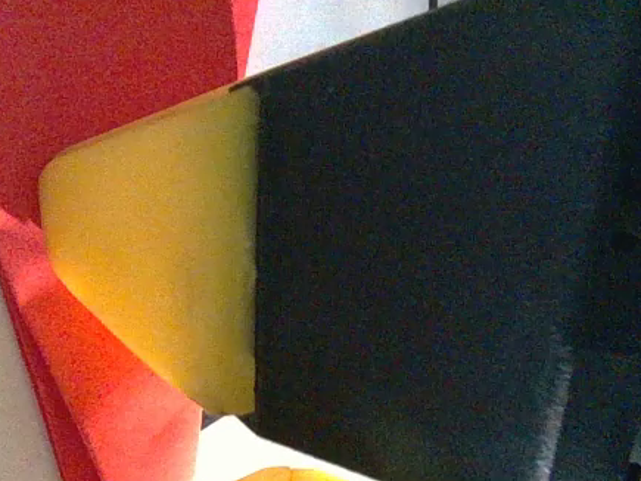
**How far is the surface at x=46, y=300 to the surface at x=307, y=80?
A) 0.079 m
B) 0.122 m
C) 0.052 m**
C)

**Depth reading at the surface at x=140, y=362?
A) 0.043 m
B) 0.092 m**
B)

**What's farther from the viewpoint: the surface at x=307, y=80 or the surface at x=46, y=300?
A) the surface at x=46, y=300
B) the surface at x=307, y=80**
A)

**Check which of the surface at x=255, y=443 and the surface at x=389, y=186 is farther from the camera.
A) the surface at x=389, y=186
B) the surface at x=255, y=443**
B)

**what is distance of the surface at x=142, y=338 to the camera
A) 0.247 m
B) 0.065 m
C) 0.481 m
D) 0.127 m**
B)

